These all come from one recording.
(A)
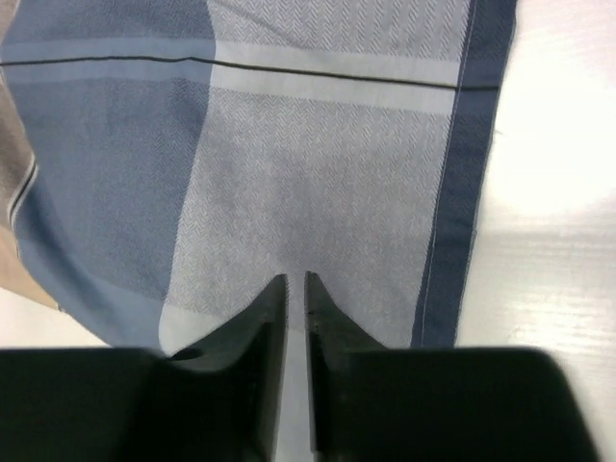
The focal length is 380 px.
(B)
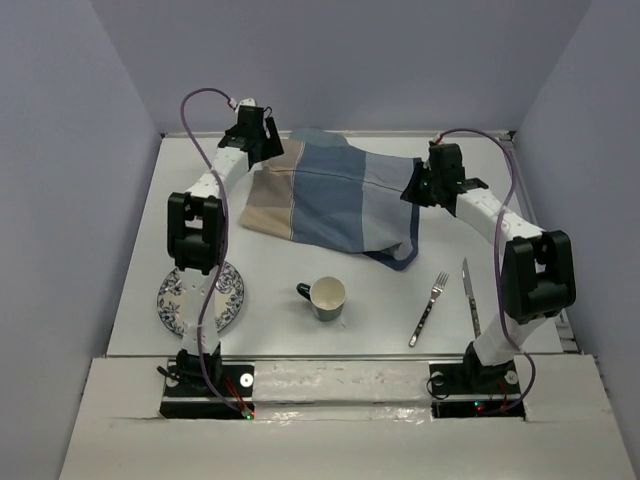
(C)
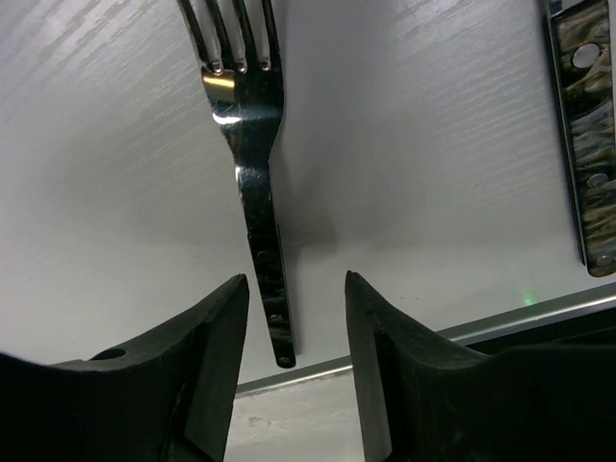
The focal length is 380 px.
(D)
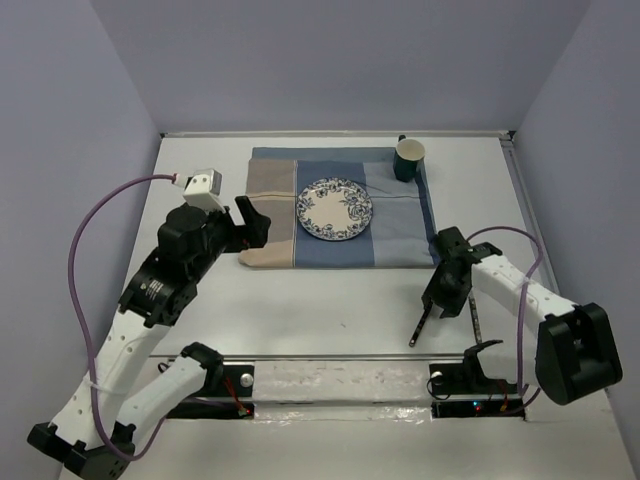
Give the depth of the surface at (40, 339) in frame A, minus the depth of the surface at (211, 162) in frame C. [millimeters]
250

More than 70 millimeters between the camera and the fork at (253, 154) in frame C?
yes

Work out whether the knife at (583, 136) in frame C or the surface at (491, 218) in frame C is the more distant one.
surface at (491, 218) in frame C

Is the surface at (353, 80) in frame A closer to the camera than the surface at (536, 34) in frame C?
no

